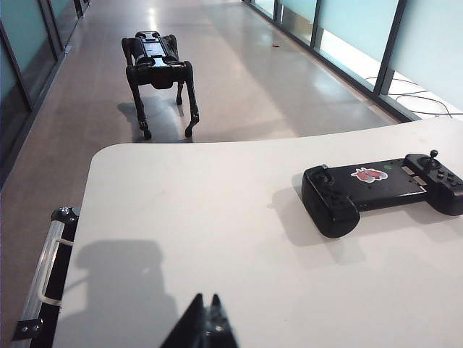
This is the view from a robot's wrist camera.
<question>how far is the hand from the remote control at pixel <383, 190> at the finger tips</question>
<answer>about 410 millimetres</answer>
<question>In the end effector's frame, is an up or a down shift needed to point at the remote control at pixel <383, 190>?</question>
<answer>down</answer>
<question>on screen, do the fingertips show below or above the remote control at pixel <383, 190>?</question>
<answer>below</answer>
